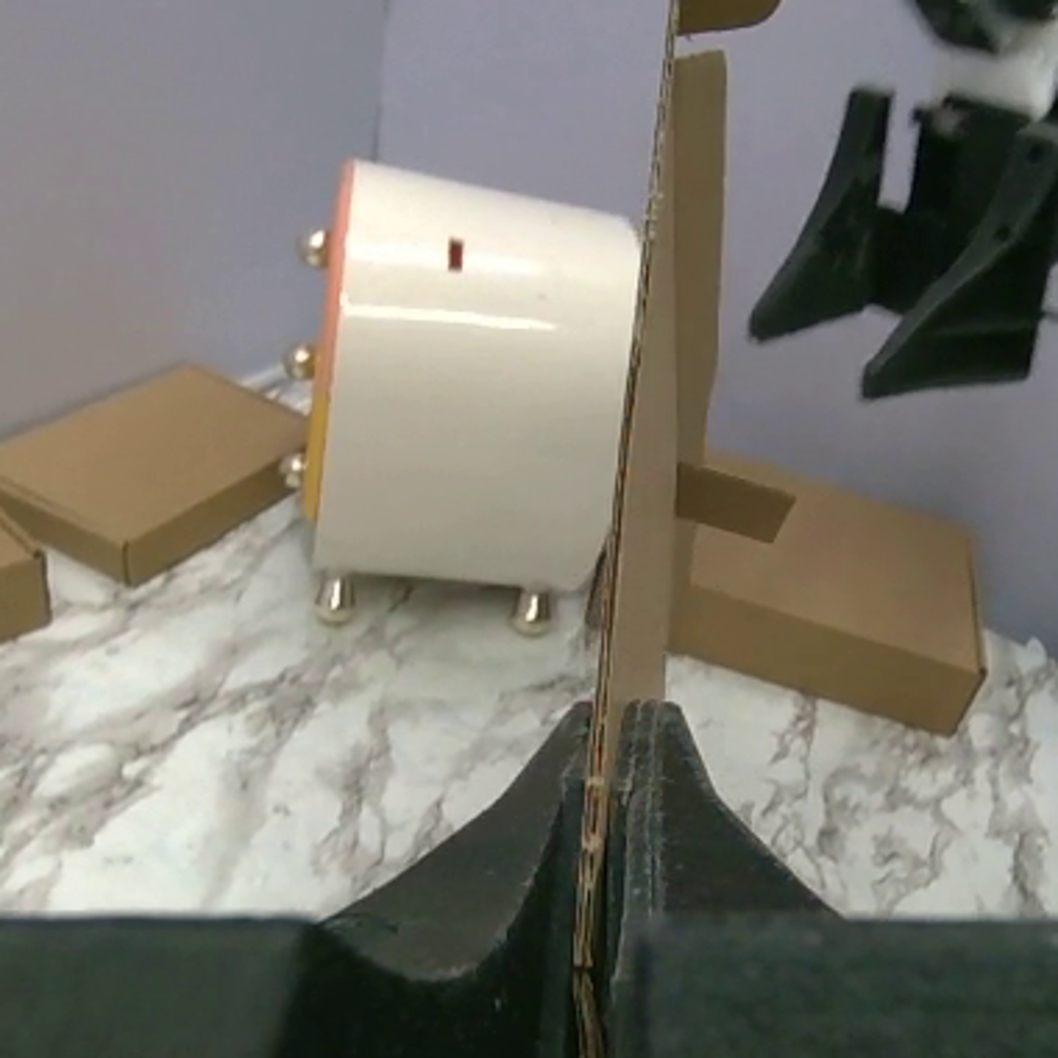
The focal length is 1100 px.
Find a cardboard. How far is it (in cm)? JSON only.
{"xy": [151, 471], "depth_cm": 70.7}
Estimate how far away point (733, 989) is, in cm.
3.2
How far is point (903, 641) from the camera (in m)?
0.713
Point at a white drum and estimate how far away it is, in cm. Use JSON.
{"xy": [469, 366], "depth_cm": 57.2}
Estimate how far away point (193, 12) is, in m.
0.700
